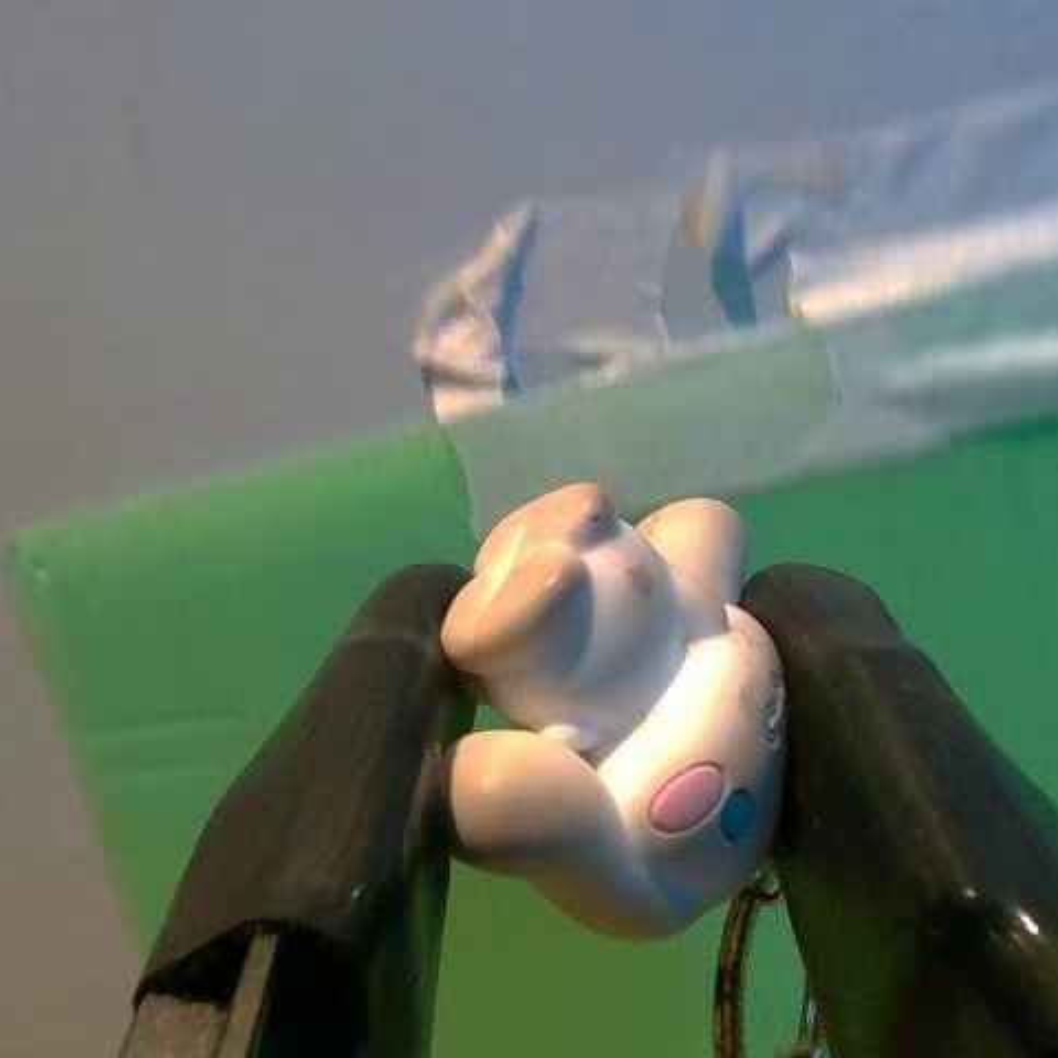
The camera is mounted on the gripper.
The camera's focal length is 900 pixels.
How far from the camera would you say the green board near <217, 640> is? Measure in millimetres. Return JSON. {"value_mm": 155}
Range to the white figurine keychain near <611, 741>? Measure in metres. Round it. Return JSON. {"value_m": 0.08}
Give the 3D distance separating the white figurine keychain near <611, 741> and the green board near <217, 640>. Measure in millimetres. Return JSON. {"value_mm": 99}
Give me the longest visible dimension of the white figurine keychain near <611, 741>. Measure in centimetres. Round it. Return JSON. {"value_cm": 4}
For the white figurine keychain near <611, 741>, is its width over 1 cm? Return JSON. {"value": true}
